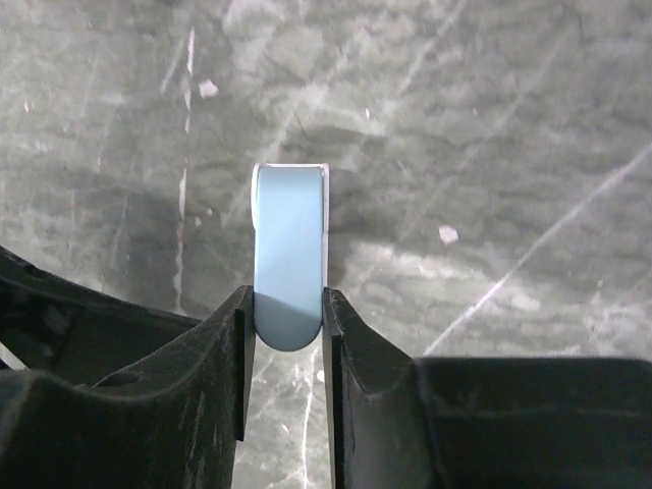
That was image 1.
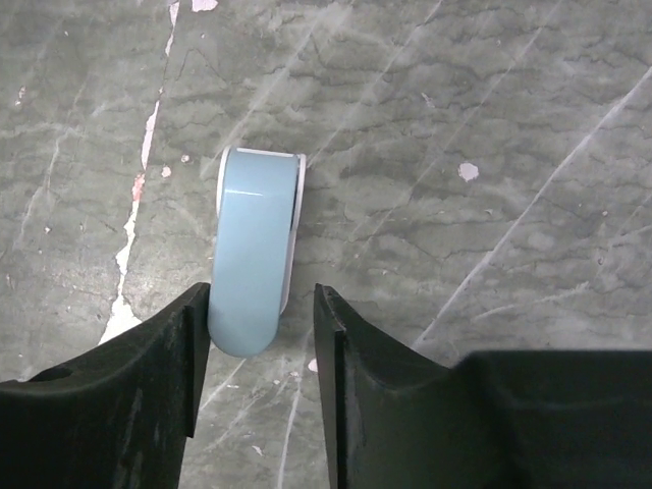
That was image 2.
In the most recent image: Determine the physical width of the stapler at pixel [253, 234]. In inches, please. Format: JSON {"value_in": 0.9}
